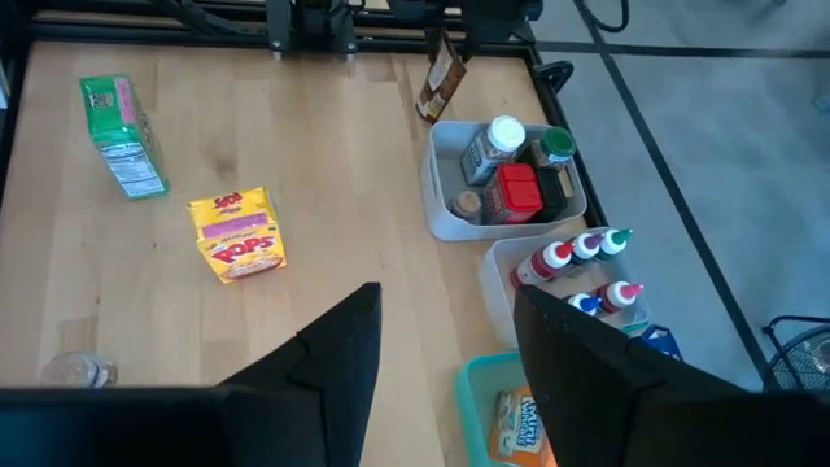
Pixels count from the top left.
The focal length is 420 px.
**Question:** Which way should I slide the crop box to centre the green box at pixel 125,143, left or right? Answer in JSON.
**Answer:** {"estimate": "left"}

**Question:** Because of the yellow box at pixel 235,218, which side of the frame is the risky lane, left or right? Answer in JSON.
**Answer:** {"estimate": "left"}

